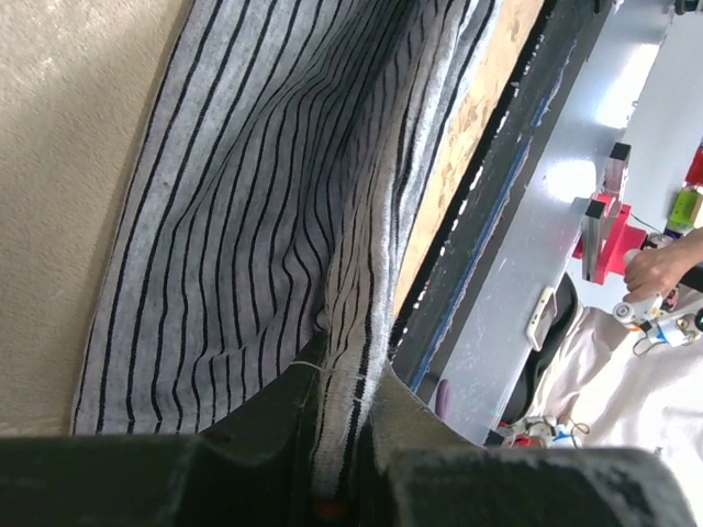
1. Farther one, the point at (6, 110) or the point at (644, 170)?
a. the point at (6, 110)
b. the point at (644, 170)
b. the point at (644, 170)
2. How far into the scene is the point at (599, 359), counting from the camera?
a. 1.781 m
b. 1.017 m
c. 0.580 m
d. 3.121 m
b. 1.017 m
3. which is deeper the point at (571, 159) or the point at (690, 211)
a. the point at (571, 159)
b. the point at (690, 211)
b. the point at (690, 211)
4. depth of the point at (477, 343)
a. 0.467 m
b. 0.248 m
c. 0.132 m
a. 0.467 m
